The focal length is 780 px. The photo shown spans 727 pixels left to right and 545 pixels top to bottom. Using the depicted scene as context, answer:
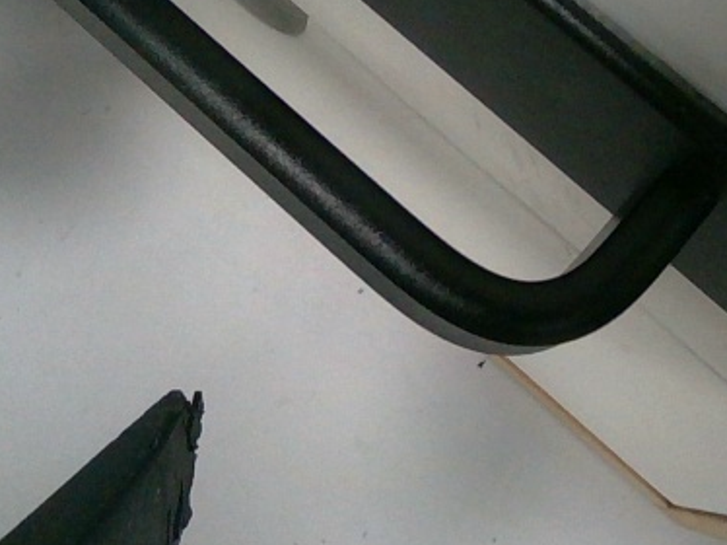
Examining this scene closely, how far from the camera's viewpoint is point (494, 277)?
0.254 ft

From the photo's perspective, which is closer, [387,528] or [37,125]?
[387,528]

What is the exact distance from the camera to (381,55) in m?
0.121

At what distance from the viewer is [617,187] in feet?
0.294

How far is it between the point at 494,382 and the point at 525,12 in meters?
0.194

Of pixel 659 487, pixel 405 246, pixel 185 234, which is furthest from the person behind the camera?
pixel 185 234

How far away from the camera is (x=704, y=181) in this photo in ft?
0.252

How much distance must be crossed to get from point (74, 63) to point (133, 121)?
31 mm

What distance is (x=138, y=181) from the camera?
26.7cm

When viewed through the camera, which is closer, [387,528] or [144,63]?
[144,63]

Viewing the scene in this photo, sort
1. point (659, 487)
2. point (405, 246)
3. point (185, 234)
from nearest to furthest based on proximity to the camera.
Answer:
point (405, 246) < point (659, 487) < point (185, 234)

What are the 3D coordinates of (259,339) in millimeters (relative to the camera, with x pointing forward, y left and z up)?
(257, 33, -21)

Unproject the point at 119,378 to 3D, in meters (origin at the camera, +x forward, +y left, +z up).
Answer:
(0.253, 0.077, -0.033)

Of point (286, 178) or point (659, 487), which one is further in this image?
point (659, 487)

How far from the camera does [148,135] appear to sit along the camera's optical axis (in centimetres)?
27.0

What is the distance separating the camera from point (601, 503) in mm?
250

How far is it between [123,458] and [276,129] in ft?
0.131

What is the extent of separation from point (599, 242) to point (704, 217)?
0.47 inches

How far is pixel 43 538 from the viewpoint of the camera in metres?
0.078

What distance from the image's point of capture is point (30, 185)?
0.265 m

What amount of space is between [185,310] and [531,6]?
202 mm

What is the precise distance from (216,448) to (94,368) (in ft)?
0.152

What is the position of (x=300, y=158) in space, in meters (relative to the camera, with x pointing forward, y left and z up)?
(0.080, 0.006, 0.012)
